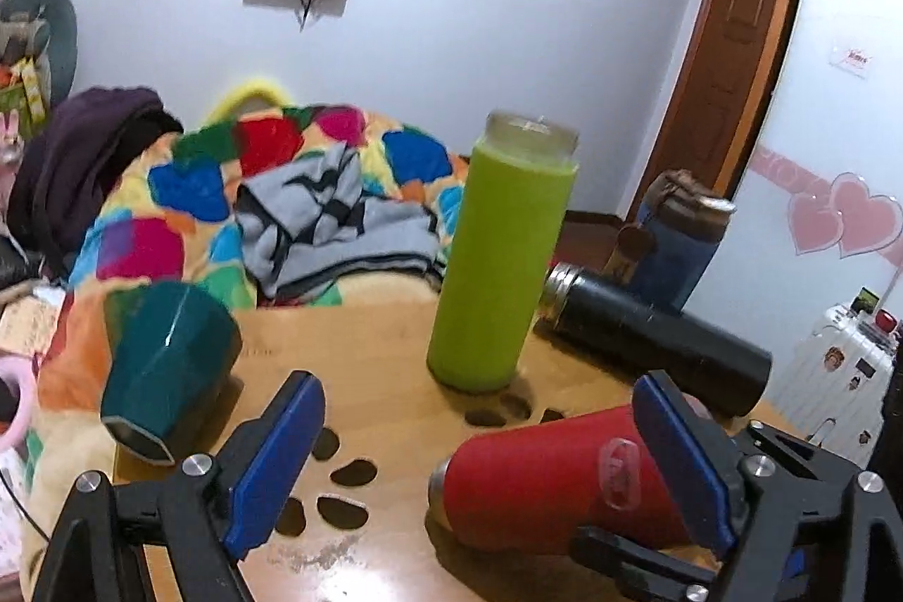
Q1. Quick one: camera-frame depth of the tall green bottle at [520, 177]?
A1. Approx. 22.6 centimeters

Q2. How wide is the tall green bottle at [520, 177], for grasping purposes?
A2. Approx. 5.9 centimeters

